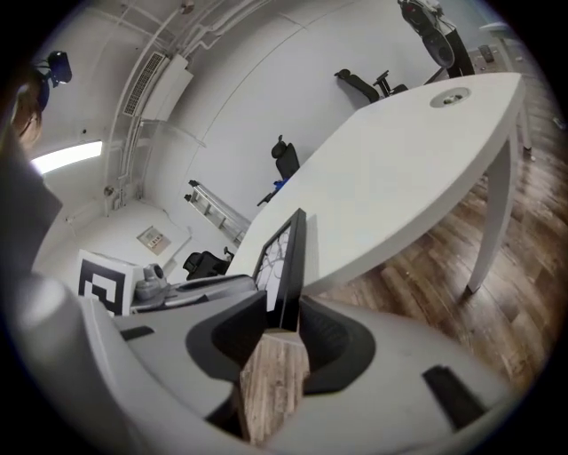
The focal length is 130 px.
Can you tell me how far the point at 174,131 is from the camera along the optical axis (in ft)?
5.524

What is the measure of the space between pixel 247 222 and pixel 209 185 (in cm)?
97.2

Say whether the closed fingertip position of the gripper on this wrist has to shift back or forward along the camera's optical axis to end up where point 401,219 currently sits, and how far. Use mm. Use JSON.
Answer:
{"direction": "back", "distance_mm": 20}

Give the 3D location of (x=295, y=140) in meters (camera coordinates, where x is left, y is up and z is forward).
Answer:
(-0.187, 1.289, 1.853)

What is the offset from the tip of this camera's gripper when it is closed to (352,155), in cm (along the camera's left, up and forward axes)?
(-14.9, 19.5, 12.9)

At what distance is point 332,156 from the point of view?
1.084 feet

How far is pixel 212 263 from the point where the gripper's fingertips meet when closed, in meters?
1.912

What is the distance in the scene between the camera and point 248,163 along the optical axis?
2.024m

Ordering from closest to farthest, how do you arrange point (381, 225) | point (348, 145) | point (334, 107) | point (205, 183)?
point (381, 225) → point (348, 145) → point (334, 107) → point (205, 183)

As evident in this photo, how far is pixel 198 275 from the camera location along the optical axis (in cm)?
152.0

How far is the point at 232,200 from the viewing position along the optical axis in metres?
2.317

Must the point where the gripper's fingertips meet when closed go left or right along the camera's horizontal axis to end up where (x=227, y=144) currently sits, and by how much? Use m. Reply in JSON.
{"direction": "left", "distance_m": 0.882}

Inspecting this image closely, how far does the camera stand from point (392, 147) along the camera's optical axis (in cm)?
13.9

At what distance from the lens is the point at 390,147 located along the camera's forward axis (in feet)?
0.477

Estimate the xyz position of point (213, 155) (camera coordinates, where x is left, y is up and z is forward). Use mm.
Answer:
(1162, 1162, 1937)

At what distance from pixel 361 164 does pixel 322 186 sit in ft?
0.311

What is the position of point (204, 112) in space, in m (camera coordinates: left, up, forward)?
(1.274, 1.824, 1.595)

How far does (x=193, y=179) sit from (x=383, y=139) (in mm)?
2755

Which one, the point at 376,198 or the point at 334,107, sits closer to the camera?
the point at 376,198

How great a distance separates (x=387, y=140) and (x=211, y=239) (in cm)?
312.5

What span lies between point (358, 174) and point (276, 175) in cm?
207.7

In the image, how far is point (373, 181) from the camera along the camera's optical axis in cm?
14.3

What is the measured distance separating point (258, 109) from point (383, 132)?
220.0 cm

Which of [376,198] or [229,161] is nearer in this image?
[376,198]

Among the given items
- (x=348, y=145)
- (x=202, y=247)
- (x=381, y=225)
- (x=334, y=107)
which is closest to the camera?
(x=381, y=225)

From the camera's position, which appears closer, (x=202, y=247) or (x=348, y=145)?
(x=348, y=145)

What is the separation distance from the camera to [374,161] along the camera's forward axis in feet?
0.532
